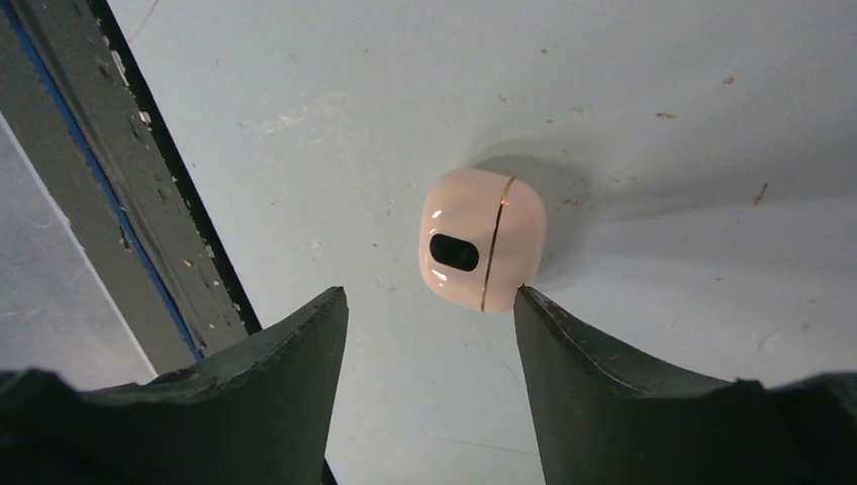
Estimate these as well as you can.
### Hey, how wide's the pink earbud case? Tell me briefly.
4 cm

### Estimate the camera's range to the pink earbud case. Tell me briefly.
It's roughly 15 cm from the lens.

